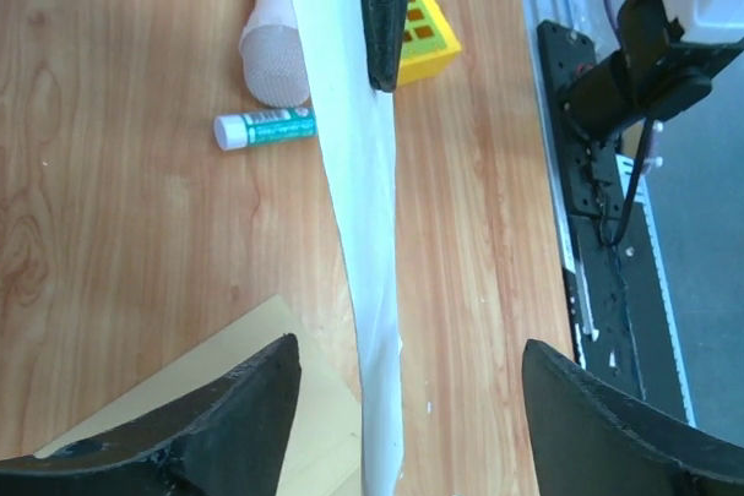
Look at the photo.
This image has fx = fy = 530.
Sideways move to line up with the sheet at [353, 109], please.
Left 1.2 cm.
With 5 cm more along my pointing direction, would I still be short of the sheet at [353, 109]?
Nope.
